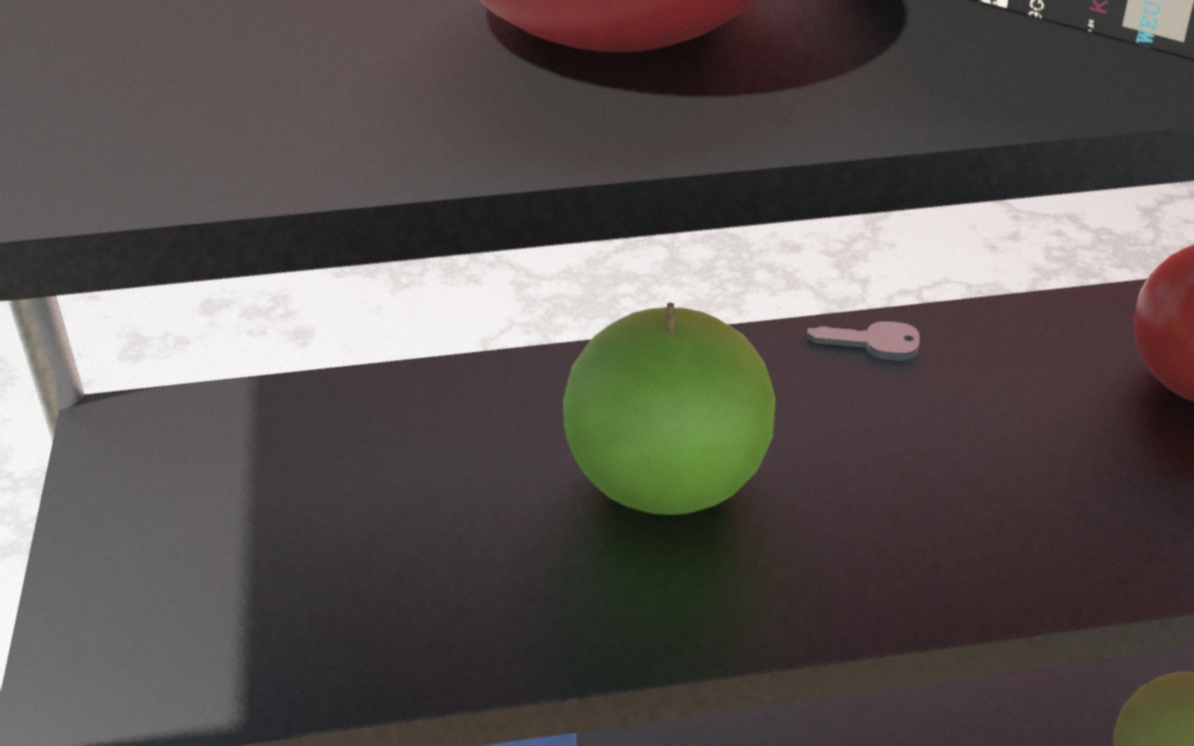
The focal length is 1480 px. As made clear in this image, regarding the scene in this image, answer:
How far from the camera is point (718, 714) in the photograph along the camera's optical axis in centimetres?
63.9

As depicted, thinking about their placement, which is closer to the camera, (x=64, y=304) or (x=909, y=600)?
(x=909, y=600)

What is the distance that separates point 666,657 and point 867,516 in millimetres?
91

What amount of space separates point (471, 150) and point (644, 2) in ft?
0.177

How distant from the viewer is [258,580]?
0.470m

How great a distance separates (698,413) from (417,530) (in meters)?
0.105

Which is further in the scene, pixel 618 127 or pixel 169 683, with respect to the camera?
pixel 169 683

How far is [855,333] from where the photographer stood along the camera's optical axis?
565mm

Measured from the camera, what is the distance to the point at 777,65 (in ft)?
1.224

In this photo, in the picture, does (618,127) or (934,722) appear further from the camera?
(934,722)

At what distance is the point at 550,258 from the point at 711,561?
192.5 centimetres

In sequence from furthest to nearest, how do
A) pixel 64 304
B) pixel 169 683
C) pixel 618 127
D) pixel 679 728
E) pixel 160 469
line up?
pixel 64 304, pixel 679 728, pixel 160 469, pixel 169 683, pixel 618 127

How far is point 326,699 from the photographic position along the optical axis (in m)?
0.431

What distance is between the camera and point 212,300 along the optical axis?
230.1cm

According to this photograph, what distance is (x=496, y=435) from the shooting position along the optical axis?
52.6 cm

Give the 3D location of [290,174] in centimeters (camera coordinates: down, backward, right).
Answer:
(-4.5, -33.3, -6.9)

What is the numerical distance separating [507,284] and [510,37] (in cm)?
193.6

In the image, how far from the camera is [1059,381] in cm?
54.4

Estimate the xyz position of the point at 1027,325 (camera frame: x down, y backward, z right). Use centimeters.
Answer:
(-1.8, -57.3, 16.7)

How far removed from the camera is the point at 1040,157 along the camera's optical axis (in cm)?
34.2

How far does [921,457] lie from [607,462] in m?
0.120

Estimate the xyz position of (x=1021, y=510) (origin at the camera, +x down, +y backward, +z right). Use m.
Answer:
(0.046, -0.490, 0.141)

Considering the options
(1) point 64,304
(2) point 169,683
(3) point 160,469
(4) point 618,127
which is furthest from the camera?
(1) point 64,304
